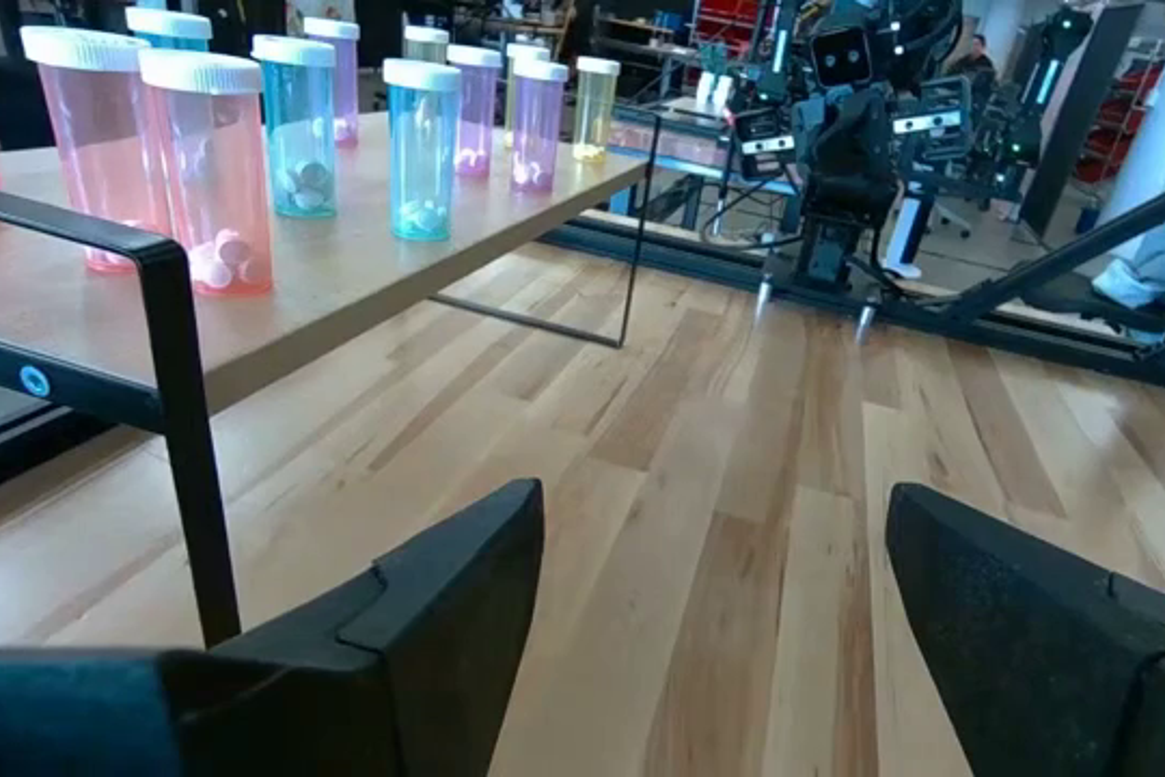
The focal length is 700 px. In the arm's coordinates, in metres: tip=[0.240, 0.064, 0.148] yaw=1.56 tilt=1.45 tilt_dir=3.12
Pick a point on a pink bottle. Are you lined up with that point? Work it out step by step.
Pink bottle: pixel (203, 85)
Where the gripper would land, going straight down: below the picture
Offset right in the picture ≈ -0.130 m
Offset up in the picture ≈ 0.094 m
Picture right, in the arm's axes = (cos(yaw), sin(yaw)) = (cos(1.56), sin(1.56)) = (0.011, 1.000)
Picture up, in the arm's axes = (-sin(yaw), cos(yaw)) = (-1.000, 0.011)
Move = offset right · picture right + offset up · picture up = -0.130 · (0.011, 1.000) + 0.094 · (-1.000, 0.011) = (-0.095, -0.129) m
Target = tip + move = (0.240, 0.064) + (-0.095, -0.129) = (0.145, -0.065) m
Length of the move = √((-0.095)² + (-0.129)²) = 0.160 m
Lined up (within 0.02 m)? 0.160 ≥ 0.02, so no
